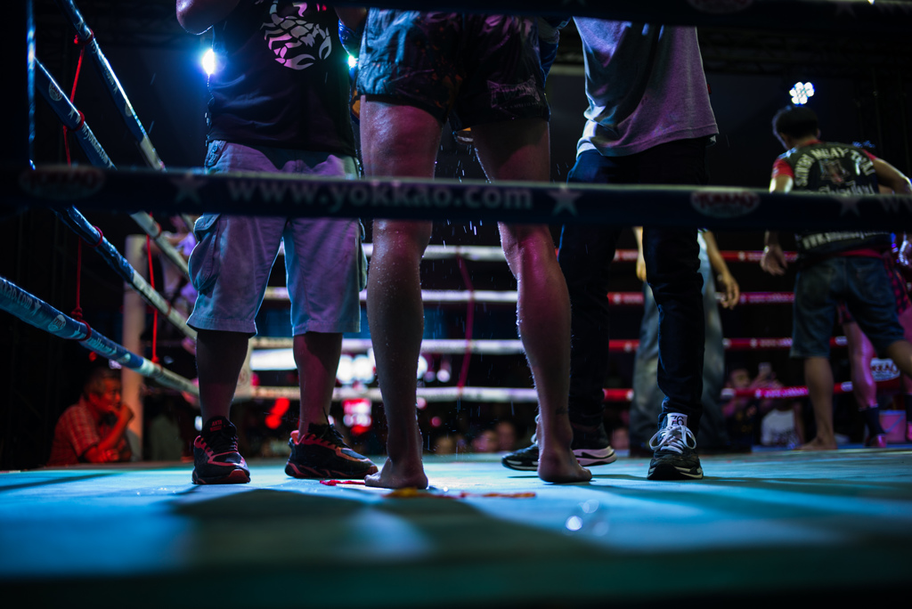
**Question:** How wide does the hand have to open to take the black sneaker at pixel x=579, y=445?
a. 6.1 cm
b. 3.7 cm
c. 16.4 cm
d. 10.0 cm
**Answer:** d. 10.0 cm

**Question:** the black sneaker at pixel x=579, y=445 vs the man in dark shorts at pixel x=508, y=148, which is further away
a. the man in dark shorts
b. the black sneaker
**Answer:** b. the black sneaker

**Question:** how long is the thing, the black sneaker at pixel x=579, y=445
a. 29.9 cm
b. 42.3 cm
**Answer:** a. 29.9 cm

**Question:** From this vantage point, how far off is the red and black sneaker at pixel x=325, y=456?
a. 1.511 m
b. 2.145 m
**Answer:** b. 2.145 m

